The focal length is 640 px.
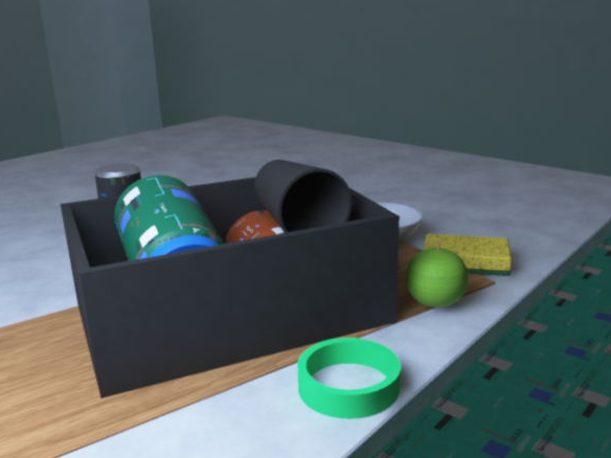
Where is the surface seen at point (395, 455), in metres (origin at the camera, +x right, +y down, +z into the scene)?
(0.253, 0.633, 1.764)

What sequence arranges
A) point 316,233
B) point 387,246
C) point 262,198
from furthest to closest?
point 262,198 → point 387,246 → point 316,233

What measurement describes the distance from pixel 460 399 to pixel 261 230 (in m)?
1.501

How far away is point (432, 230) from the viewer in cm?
92.9

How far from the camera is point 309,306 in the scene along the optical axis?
0.621 meters

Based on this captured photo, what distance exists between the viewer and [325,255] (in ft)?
2.001

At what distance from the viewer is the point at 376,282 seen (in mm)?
645

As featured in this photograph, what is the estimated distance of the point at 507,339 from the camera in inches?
91.50

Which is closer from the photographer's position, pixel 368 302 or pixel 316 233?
pixel 316 233

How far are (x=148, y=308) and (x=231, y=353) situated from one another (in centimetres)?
9.5

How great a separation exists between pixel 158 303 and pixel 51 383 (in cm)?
13.2

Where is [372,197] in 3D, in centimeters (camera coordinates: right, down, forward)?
(11.5, -5.4, 108.4)

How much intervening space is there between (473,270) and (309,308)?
0.258 metres

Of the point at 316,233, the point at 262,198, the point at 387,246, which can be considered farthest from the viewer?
the point at 262,198

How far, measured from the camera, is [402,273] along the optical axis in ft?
2.584

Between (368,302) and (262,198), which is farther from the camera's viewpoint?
(262,198)

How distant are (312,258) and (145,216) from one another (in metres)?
0.162

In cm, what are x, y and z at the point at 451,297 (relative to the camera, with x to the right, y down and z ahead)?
(15.6, 7.3, 67.5)

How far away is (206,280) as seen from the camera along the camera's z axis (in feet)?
1.861

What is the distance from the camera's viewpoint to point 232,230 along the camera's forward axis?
737mm

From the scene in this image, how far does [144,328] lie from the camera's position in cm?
55.8

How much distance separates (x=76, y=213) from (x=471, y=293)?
44.9 cm
